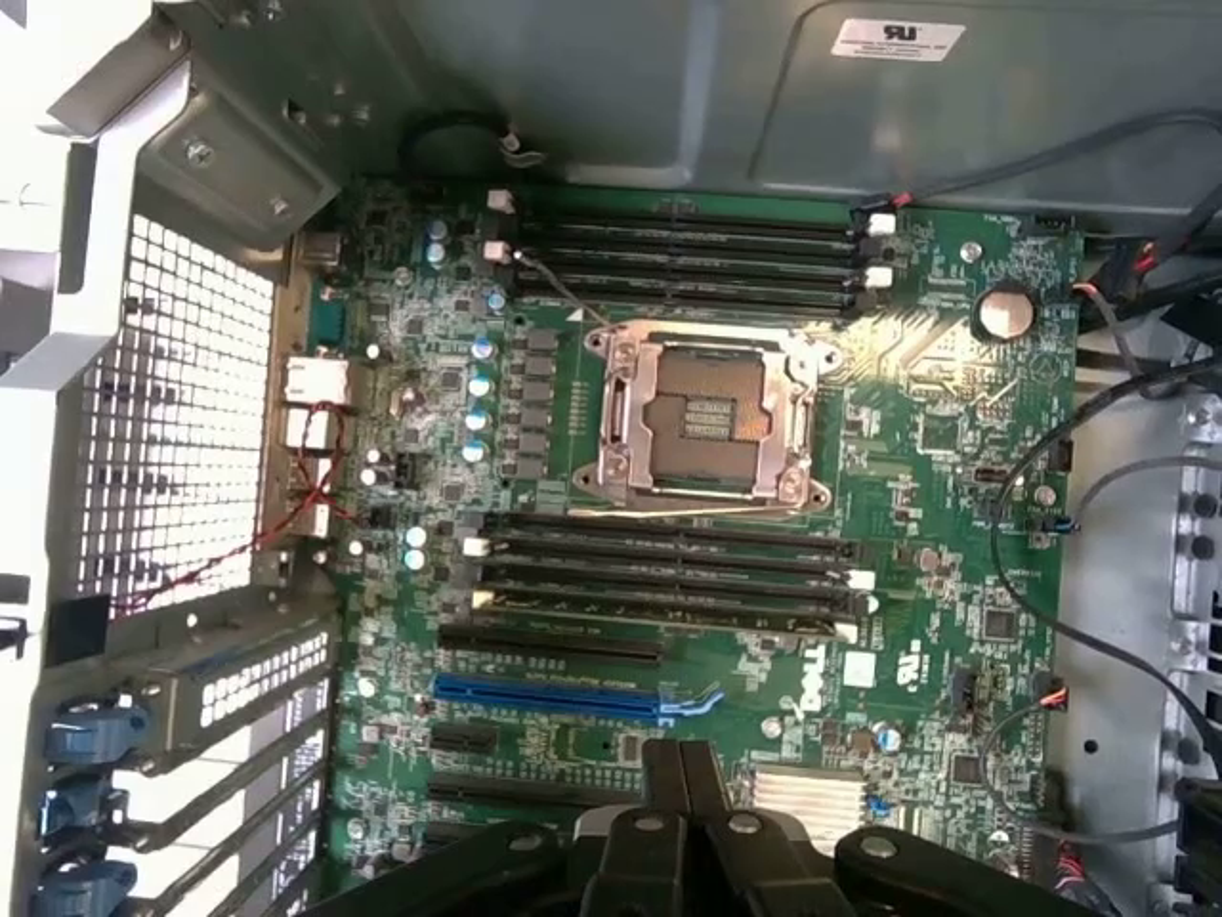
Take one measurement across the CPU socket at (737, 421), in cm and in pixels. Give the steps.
True span ≈ 8.3 cm
Edge pixels: (602, 410), (811, 427)
Apparent span = √((811 - 602)² + (427 - 410)²) = 210 px
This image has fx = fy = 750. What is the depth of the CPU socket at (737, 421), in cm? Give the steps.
Depth = focal length · true span / apparent span = 750 · 8.3 / 210 = 29.6 cm
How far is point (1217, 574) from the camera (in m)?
0.296
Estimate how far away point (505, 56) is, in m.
0.217
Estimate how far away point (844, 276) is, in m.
0.294
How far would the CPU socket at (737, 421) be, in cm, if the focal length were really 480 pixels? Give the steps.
Depth = focal length · true span / apparent span = 480 · 8.3 / 210 = 19.0 cm
